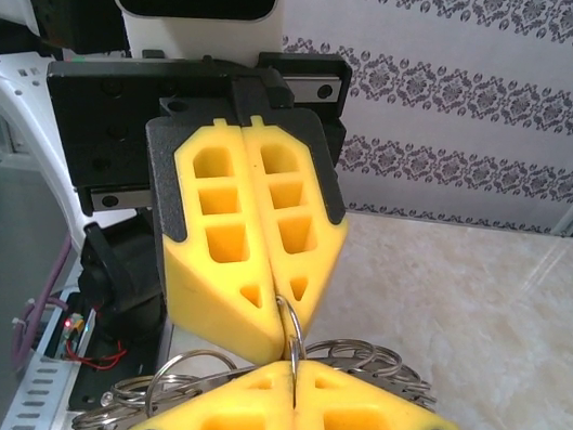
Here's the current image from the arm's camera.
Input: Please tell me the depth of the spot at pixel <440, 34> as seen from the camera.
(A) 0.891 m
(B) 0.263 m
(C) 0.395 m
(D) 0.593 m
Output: D
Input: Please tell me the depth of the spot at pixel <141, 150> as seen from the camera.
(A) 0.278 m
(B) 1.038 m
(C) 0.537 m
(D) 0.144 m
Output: D
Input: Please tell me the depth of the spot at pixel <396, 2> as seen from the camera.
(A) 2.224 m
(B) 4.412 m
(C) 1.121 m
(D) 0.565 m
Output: D
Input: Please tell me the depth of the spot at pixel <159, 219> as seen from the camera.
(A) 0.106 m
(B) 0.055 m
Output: A
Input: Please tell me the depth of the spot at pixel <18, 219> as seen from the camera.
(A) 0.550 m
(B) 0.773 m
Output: A
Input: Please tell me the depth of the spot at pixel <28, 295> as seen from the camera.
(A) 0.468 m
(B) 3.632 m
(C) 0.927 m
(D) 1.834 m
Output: A
